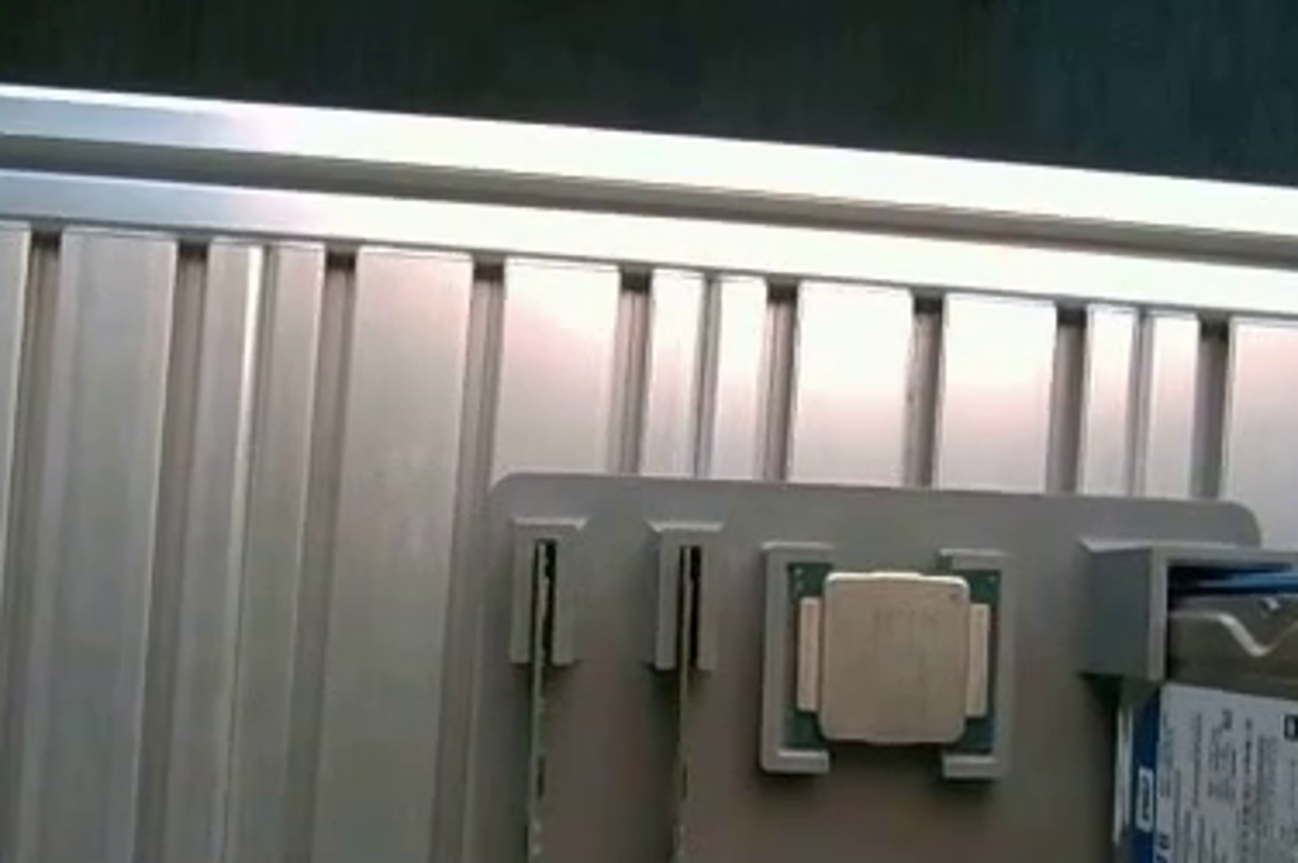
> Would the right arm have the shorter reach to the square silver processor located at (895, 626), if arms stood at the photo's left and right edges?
yes
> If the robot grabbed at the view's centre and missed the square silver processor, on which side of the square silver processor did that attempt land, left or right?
left
